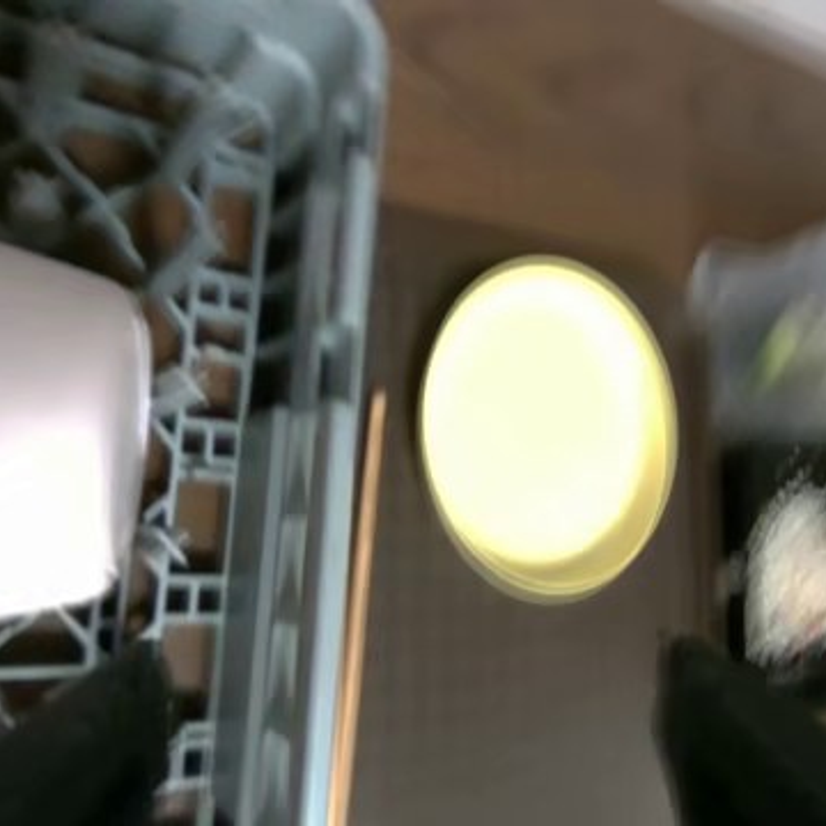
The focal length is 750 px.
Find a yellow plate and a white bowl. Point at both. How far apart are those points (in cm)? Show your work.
Yellow plate: pixel (544, 398), depth ≈ 43.9 cm
White bowl: pixel (10, 386), depth ≈ 19.9 cm
Gap in the image plane ≈ 18.8 cm
Depth gap = 43.9 - 19.9 = 24.0 cm
Total distance = sqrt(gap in the image plane^2 + depth gap^2) = sqrt(18.8^2 + 24.0^2) = 30.5 cm
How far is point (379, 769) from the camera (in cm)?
37.0
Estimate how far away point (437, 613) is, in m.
0.40
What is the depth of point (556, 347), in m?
0.45
